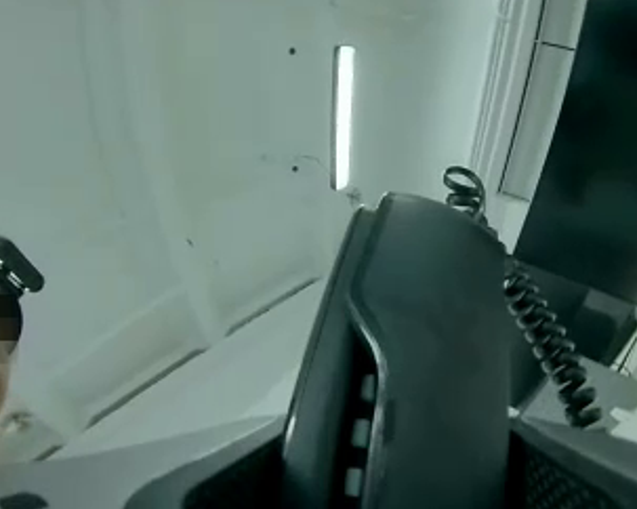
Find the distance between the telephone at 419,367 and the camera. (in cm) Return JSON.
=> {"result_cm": 8}
